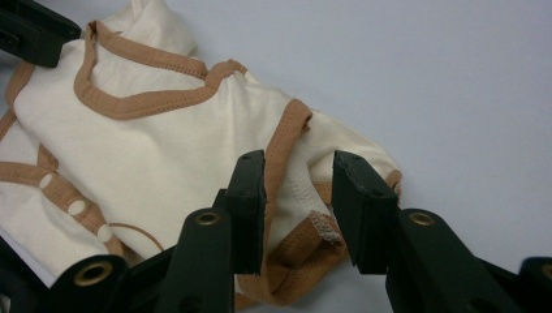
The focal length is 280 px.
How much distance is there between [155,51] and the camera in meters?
0.165

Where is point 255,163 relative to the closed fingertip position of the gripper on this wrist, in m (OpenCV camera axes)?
(-0.015, -0.004, -0.025)

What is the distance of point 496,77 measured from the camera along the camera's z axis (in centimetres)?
17.4

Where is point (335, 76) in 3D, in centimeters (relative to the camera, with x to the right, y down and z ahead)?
(4.0, -5.3, 18.9)

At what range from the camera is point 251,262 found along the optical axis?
0.237ft

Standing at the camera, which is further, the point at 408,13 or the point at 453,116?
the point at 408,13

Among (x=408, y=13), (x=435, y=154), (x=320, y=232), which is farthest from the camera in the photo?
(x=408, y=13)

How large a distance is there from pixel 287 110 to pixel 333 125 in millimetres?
25

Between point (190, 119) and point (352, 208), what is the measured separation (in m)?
0.082

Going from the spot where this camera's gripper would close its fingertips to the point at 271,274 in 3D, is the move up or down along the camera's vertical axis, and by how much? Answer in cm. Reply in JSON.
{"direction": "down", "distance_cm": 3.5}

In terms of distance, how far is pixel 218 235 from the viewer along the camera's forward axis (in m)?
0.061

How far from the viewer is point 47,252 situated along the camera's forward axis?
0.471 feet

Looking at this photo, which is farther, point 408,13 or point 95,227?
point 408,13

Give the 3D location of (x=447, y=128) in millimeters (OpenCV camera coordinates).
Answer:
(98, -16, 160)

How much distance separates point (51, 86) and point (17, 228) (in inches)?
3.42

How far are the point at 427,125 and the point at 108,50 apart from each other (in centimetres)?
20.1

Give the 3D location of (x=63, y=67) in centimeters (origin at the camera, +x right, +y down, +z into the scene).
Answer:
(-14.0, -5.8, 18.5)

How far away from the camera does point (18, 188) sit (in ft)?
0.541

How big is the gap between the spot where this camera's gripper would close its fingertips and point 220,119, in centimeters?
4.0

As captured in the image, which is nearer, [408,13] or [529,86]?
[529,86]

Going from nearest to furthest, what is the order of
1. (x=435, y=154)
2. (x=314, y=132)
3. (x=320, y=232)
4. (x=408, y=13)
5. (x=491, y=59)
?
(x=320, y=232) < (x=314, y=132) < (x=435, y=154) < (x=491, y=59) < (x=408, y=13)

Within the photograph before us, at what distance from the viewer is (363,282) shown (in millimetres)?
124

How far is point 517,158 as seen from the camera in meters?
0.147

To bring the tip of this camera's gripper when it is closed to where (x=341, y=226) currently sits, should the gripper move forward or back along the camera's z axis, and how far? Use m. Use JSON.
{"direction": "back", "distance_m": 0.027}

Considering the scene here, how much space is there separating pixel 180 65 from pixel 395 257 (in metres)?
0.139

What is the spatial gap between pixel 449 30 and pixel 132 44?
0.705 ft

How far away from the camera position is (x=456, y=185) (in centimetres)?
14.3
